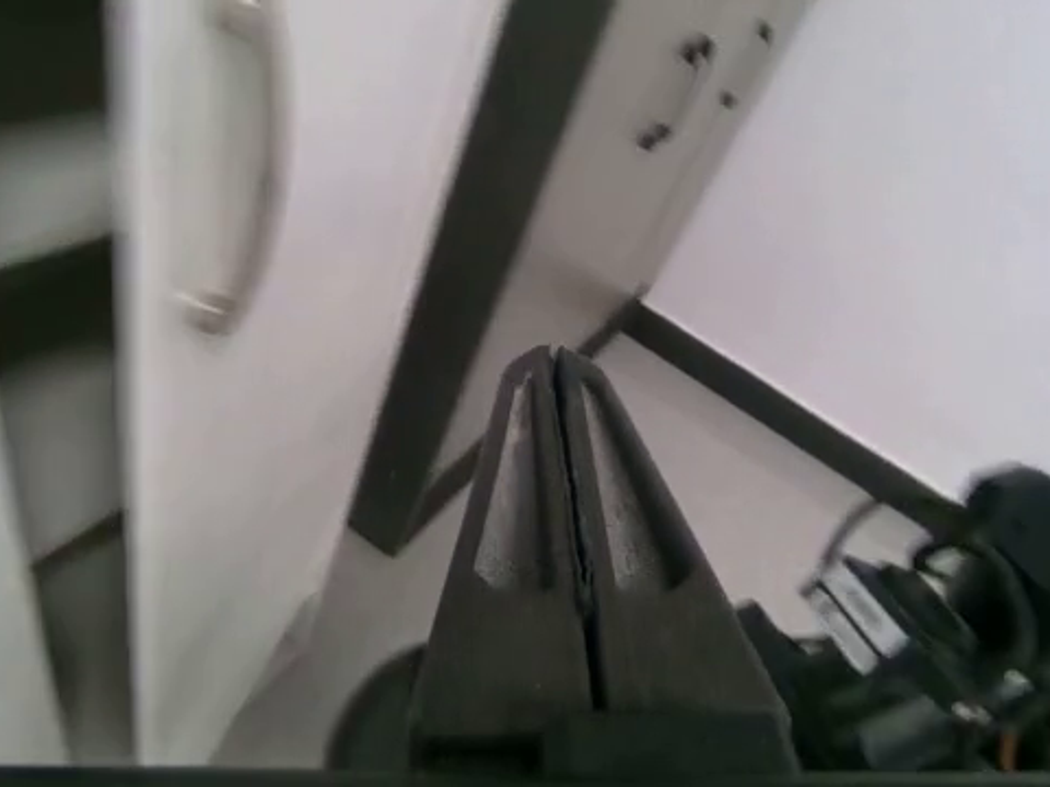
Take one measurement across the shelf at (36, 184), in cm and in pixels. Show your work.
Physical size ~ 4.1 cm
Endpoints: (25, 125), (49, 251)
Size in the image = sqrt((49 - 25)**2 + (251 - 125)**2) = 128 px
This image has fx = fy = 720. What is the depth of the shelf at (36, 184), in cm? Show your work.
Distance from the camera = focal length * physical size / size in the image = 720 * 4.1 / 128 = 23.1 cm
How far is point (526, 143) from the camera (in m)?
0.560
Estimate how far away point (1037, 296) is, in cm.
103.0
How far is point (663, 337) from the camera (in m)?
1.342
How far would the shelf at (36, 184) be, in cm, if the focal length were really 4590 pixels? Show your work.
Distance from the camera = focal length * physical size / size in the image = 4590 * 4.1 / 128 = 147.0 cm
